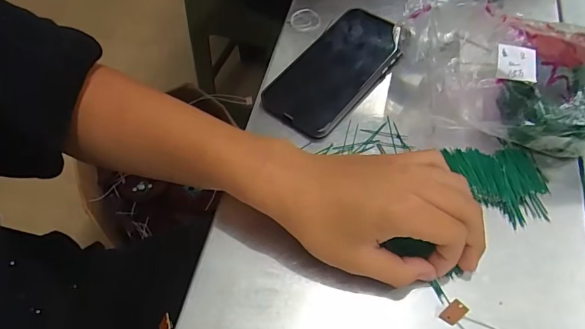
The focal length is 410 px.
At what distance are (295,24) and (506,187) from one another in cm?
27.9

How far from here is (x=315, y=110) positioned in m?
0.381

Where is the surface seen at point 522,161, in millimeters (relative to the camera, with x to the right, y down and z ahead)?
(202, -3, 359)

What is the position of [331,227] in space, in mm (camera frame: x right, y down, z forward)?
(25, 41, 266)

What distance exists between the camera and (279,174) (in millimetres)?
282

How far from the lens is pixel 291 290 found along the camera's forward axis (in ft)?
1.025

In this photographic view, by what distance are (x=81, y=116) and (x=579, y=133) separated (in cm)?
40.7

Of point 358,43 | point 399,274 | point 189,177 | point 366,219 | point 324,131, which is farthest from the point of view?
point 358,43

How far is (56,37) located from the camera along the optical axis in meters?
0.328

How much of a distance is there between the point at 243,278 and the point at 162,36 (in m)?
1.780

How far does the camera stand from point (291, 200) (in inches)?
10.78

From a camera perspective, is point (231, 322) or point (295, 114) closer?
point (231, 322)

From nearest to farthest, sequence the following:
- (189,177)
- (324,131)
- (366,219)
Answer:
(366,219) → (189,177) → (324,131)

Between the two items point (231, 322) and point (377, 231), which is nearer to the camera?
point (377, 231)

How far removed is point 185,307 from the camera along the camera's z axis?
12.17 inches

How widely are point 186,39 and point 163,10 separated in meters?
0.151

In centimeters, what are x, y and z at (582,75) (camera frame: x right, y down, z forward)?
(24.0, -7.3, 33.8)

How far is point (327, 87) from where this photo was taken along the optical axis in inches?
15.75

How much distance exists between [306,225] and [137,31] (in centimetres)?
185.7

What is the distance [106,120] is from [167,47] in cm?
169.5

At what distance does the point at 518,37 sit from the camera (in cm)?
32.6

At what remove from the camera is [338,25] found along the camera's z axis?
0.437 metres

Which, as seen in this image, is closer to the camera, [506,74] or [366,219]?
[366,219]
